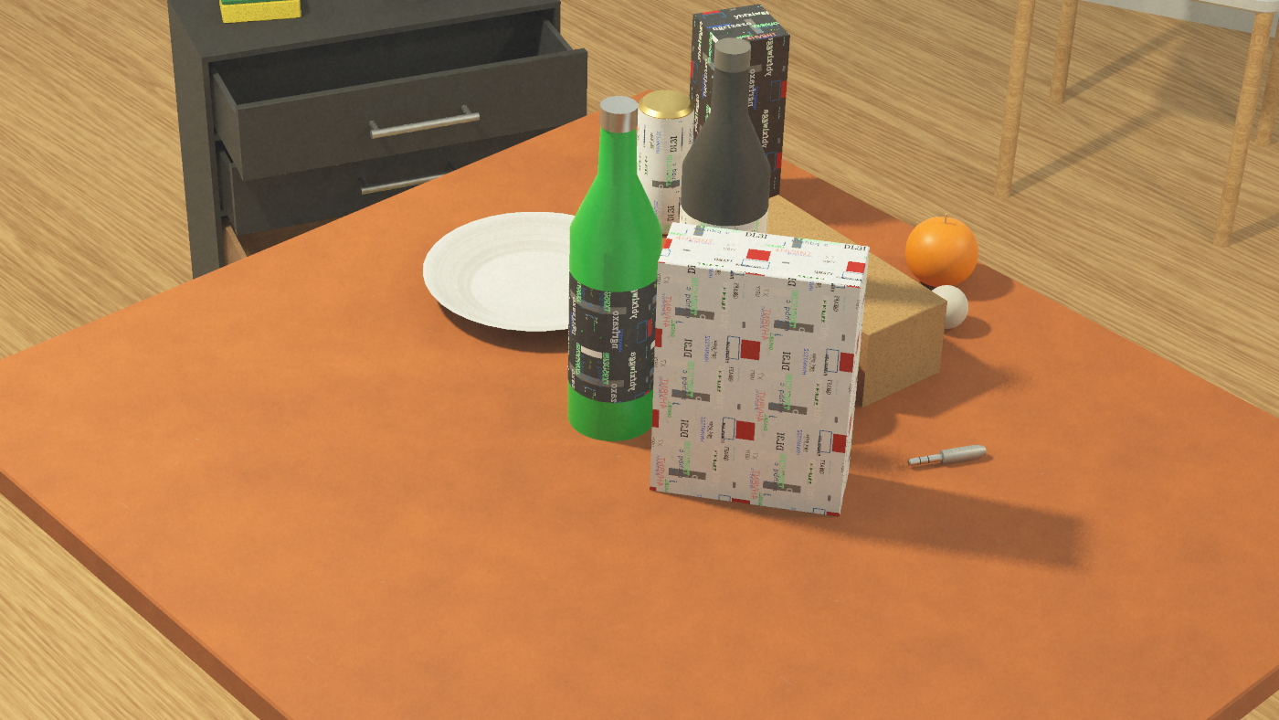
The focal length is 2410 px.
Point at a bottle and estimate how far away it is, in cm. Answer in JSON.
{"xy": [613, 290], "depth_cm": 195.5}
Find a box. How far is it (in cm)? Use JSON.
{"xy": [755, 367], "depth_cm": 189.7}
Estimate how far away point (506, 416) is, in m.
2.067
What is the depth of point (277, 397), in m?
2.081
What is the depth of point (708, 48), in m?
2.262
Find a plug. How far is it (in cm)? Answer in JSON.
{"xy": [951, 455], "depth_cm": 202.0}
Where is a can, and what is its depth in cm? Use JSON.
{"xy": [663, 150], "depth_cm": 226.3}
